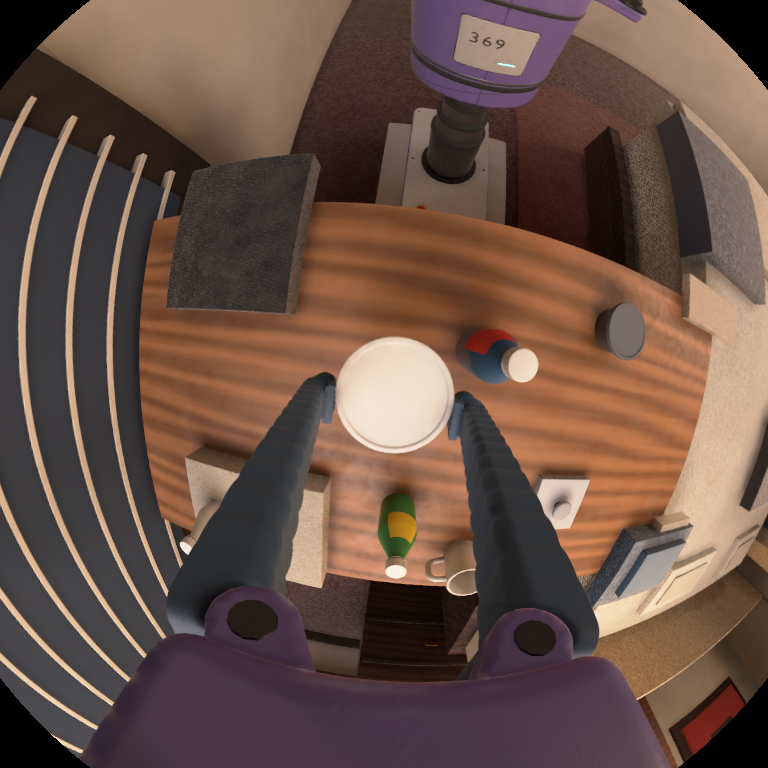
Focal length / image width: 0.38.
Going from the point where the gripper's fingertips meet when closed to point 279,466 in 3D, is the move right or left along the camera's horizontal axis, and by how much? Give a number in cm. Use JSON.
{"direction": "left", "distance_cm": 4.9}

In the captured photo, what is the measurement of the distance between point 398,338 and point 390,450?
10.9cm

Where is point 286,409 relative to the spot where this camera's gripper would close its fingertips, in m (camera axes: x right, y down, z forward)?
(-0.071, -0.006, -0.124)

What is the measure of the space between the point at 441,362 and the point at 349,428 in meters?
0.11

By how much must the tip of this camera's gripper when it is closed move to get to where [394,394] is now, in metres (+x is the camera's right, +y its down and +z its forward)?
(0.001, -0.012, -0.027)

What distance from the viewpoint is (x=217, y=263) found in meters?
0.38

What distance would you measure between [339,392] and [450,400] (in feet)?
0.35

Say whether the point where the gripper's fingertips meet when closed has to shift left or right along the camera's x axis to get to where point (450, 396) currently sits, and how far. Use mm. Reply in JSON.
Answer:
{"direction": "right", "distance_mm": 54}

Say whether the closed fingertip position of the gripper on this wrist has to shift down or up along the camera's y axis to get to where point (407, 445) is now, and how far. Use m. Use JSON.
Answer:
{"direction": "down", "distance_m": 0.039}

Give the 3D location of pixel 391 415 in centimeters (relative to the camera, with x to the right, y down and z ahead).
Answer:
(0.7, 3.0, 27.9)

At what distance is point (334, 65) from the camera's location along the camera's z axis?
90.0 centimetres

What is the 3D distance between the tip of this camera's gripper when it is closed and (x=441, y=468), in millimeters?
215

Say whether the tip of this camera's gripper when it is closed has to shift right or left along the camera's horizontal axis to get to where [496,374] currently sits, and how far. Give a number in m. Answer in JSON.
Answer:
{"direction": "right", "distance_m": 0.111}

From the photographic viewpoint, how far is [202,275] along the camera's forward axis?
37.9 centimetres

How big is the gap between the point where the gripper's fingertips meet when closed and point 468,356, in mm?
112

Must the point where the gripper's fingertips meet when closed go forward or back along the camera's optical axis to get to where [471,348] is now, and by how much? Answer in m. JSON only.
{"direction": "forward", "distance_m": 0.025}

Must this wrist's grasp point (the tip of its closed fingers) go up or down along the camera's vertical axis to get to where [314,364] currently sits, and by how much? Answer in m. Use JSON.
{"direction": "up", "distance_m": 0.052}

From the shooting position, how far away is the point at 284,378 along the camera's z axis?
0.45 m

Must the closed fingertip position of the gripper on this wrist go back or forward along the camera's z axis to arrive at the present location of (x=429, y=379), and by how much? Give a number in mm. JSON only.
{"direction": "back", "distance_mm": 31}

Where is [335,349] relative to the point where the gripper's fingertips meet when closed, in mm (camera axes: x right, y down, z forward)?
(-82, -74, 133)
